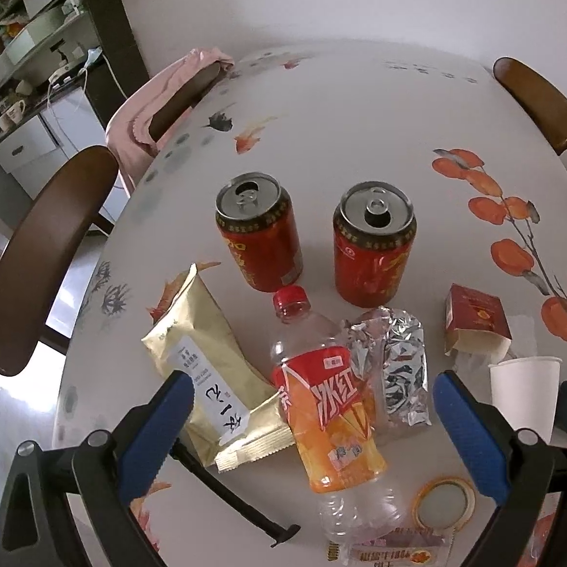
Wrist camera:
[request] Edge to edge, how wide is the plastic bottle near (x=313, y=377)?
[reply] About 5.4 cm.
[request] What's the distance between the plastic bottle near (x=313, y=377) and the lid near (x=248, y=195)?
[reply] About 14.8 cm.
